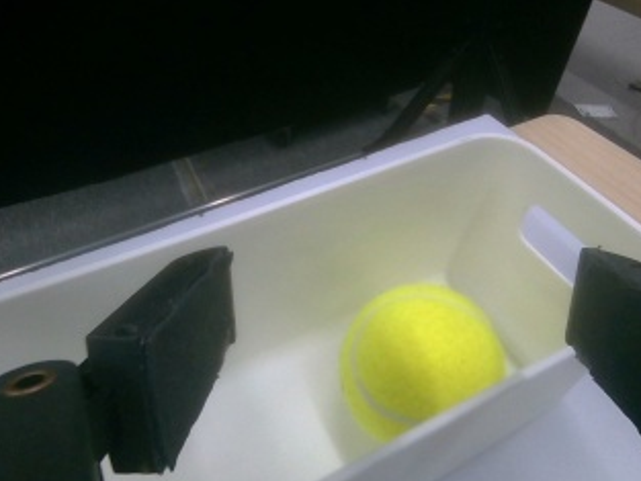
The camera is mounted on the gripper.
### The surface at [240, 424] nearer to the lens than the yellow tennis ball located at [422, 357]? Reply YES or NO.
NO

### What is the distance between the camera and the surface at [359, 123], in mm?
Roughly 1463 millimeters from the viewpoint.

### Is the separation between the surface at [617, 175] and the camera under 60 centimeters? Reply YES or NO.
YES

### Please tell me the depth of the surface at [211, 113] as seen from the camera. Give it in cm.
Maybe 116.8 centimeters.

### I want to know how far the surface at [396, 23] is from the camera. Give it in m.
Somewhere near 1.164 meters.

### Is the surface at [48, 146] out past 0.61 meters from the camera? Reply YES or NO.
YES

